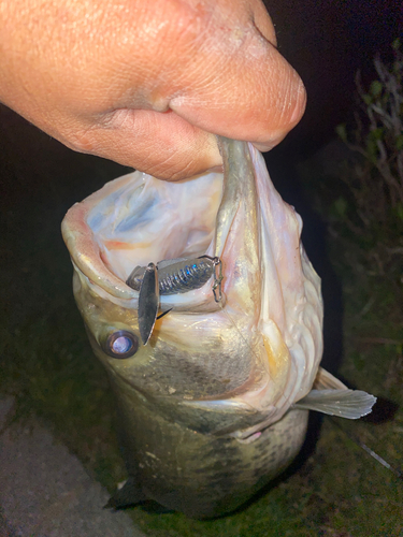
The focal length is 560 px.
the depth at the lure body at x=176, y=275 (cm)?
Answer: Somewhere near 29.5 cm.
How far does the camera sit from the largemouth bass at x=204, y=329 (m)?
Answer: It's 0.333 m away.
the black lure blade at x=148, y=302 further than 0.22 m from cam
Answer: yep
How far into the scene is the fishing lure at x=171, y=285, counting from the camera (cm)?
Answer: That's 29.6 cm.
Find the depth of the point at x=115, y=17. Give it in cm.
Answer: The depth is 20.5 cm.
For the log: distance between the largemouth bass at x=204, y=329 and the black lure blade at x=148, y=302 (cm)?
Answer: It comes to 6.2 cm.
